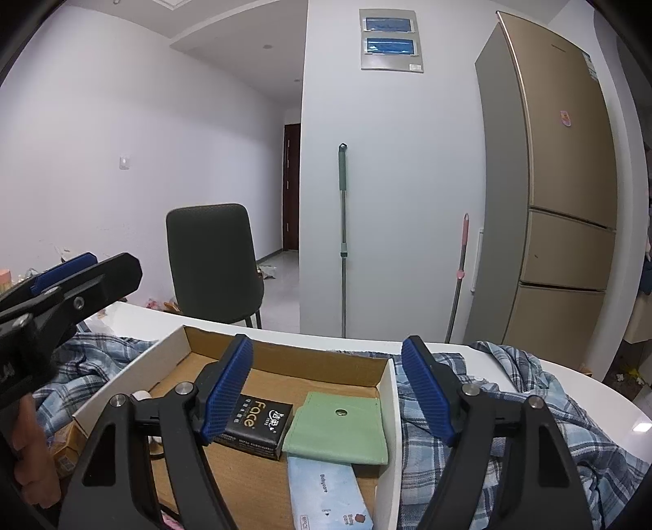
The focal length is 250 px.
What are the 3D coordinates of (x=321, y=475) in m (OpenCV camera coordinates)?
(-0.002, 0.126, 0.119)

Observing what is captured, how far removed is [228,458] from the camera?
0.481 feet

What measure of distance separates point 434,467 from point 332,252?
3.893ft

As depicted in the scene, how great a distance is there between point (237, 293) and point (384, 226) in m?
0.759

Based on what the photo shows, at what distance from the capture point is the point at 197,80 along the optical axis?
1649 mm

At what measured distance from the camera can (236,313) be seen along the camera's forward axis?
3.520ft

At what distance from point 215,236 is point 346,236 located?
2.108 ft

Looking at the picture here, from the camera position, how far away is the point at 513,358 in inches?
9.84

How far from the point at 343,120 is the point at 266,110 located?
2.717m

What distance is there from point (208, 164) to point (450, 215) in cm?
224.7

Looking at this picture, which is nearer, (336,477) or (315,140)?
(336,477)

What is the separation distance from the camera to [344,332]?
55.09 inches

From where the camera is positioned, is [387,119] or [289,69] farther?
[289,69]

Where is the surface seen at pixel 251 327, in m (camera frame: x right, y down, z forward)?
(-0.371, 0.278, 1.220)

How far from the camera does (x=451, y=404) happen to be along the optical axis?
0.216 ft

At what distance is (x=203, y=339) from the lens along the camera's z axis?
259mm

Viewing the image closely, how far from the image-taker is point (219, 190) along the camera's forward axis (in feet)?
8.057

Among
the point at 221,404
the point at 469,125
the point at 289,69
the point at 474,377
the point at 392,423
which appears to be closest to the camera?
the point at 221,404

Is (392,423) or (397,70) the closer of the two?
(392,423)

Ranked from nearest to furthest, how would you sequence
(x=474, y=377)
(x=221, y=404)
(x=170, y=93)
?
(x=221, y=404)
(x=474, y=377)
(x=170, y=93)

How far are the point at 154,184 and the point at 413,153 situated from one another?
6.094ft

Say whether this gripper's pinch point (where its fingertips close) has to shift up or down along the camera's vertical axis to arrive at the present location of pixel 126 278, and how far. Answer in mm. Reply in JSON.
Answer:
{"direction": "up", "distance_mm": 34}

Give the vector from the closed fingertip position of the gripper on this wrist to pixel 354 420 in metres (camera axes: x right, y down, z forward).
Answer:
(0.023, 0.082, 0.045)

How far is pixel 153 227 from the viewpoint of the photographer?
5.403 ft

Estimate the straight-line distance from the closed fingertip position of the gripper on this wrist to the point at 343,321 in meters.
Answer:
1.273

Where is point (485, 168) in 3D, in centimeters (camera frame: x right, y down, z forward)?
(79.7, -51.2, 97.7)

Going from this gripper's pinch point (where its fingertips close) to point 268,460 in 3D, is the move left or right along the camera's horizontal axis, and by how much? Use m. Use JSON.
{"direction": "left", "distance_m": 0.045}
